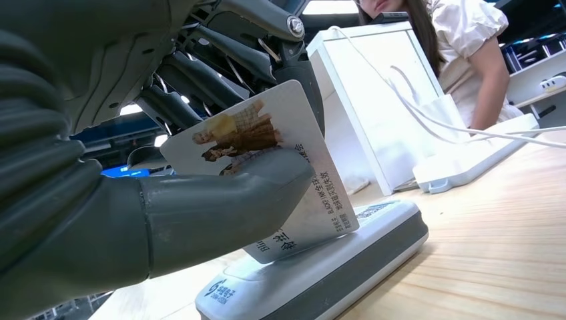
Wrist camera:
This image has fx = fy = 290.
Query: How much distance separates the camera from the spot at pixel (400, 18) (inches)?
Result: approximately 19.4 inches
